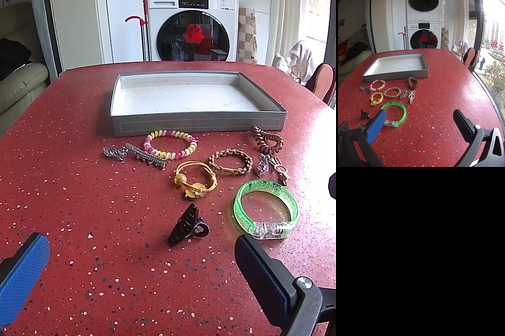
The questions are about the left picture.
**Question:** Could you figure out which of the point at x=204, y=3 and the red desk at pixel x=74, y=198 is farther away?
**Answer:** The point at x=204, y=3 is the more distant one.

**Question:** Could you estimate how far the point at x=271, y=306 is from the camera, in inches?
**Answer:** Depth: 2.7 in.

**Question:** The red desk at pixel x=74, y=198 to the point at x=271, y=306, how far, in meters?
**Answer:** About 0.222 m.

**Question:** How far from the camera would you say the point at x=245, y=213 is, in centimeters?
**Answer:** Approximately 20.5 cm.

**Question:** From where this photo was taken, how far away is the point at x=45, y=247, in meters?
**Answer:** 0.097 m or so.

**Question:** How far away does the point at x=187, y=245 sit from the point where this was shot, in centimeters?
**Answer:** I'd say 19.4 cm.

